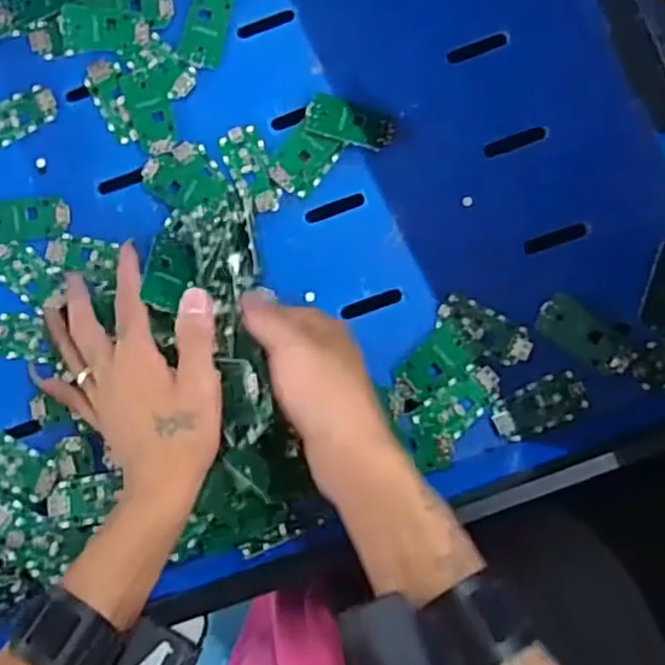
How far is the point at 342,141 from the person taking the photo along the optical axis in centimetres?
48.8

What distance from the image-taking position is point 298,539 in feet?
1.55

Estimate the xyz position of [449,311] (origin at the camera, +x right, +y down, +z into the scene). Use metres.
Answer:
(0.080, -0.017, 0.496)

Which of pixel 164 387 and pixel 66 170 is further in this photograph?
pixel 66 170

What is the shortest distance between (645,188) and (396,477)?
0.906ft

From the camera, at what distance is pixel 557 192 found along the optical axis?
500 mm

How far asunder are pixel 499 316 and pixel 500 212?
0.242ft

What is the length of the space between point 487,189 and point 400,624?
0.29m

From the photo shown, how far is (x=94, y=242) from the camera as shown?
490 mm

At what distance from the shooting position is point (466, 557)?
0.36 metres

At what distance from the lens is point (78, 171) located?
490mm

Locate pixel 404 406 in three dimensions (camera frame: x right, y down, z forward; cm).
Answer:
(4.7, 4.7, 49.6)

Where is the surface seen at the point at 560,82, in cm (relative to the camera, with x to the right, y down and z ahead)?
(16.1, -17.8, 48.9)

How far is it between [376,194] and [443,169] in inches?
2.03

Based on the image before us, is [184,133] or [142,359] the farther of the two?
[184,133]

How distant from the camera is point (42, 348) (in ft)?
1.60

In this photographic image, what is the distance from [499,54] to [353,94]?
10.8 cm

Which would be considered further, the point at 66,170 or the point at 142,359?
the point at 66,170

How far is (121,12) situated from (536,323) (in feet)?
1.21

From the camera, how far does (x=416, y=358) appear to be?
1.629ft

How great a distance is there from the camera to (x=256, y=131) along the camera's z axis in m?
0.49
